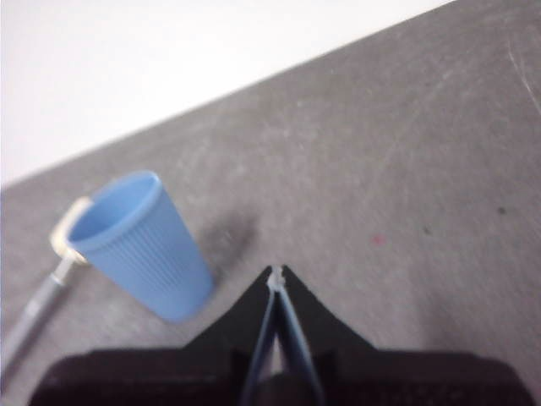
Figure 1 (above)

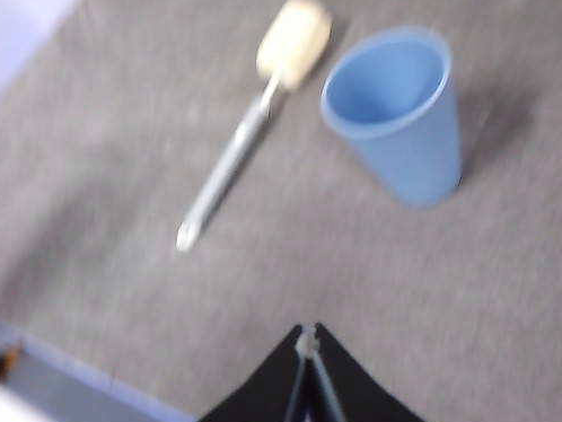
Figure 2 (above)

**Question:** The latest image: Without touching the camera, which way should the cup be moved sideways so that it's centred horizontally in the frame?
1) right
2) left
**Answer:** 2)

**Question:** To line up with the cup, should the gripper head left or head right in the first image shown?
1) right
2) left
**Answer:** 2)

